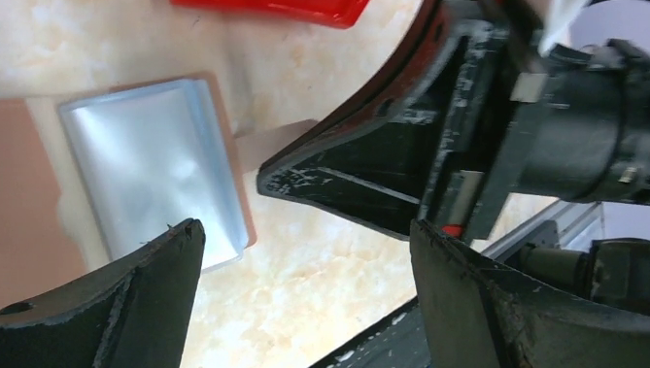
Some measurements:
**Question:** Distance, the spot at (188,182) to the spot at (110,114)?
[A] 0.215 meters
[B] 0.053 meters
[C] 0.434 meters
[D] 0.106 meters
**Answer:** B

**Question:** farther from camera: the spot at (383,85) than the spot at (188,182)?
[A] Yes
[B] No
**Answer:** B

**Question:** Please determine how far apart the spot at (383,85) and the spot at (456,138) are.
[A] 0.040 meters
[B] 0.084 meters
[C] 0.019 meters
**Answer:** A

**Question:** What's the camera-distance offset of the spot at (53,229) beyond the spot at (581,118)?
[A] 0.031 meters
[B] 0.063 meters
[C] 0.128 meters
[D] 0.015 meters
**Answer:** A

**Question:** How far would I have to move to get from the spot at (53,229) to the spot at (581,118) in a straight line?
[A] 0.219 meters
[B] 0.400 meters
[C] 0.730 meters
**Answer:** A

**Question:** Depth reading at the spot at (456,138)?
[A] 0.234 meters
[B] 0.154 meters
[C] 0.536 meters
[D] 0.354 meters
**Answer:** B

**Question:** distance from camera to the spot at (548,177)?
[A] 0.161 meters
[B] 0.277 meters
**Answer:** A

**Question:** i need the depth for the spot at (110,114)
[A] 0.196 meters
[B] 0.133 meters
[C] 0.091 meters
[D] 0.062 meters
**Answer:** A

